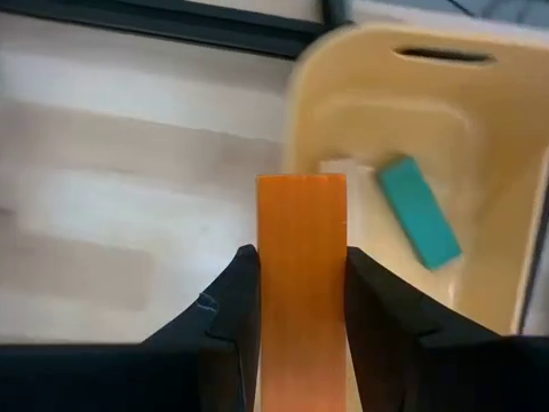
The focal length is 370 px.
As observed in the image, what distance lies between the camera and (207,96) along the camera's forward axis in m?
0.243

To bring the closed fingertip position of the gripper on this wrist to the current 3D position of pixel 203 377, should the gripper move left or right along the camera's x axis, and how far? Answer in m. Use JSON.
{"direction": "left", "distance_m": 0.018}

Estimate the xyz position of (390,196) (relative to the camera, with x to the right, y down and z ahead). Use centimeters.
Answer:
(7.3, -0.6, 23.3)

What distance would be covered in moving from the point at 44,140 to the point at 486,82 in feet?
0.902

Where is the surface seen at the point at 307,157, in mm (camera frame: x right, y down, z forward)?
(21, -32, 243)

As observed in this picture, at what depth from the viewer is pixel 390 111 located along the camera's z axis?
9.46 inches

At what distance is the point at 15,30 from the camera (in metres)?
0.238

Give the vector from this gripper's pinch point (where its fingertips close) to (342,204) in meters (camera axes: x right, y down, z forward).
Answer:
(0.007, -0.019, -0.016)

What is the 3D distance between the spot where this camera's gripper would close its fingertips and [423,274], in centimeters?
17.4

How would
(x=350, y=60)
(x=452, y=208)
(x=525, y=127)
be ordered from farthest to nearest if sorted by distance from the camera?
1. (x=452, y=208)
2. (x=525, y=127)
3. (x=350, y=60)

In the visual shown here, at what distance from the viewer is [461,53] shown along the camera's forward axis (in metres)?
0.184

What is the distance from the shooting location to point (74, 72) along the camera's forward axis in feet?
0.792

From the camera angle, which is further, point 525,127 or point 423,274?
point 423,274

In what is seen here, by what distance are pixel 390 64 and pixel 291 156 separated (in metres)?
0.080

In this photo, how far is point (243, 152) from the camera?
0.812 feet

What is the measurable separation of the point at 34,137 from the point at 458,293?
30.6cm

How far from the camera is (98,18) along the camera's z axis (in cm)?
22.6

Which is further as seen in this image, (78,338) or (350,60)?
(78,338)

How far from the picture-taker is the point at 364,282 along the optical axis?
0.082 metres

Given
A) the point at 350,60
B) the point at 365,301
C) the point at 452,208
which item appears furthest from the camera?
the point at 452,208

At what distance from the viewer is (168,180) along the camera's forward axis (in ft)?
0.819

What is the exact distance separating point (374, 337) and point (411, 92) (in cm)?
19.4

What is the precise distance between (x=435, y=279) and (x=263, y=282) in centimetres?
19.9

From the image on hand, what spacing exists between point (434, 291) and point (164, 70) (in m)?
0.235

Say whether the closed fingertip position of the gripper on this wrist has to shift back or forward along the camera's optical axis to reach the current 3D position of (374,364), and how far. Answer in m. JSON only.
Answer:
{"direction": "back", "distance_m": 0.032}

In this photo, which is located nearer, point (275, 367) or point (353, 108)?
point (275, 367)

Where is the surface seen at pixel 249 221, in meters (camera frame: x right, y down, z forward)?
(-0.017, 0.010, 0.253)
